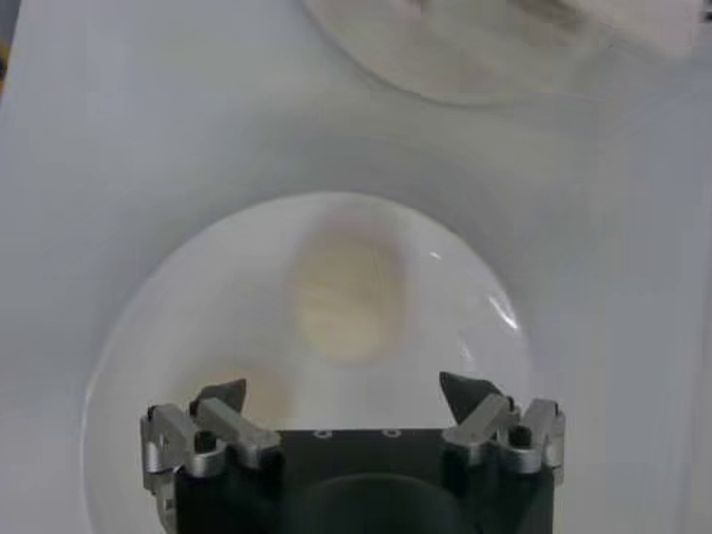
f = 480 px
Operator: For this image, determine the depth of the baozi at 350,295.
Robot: Roughly 344 mm.
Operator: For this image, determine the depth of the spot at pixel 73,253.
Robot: Roughly 286 mm.
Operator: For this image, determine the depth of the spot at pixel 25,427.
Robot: Roughly 274 mm.
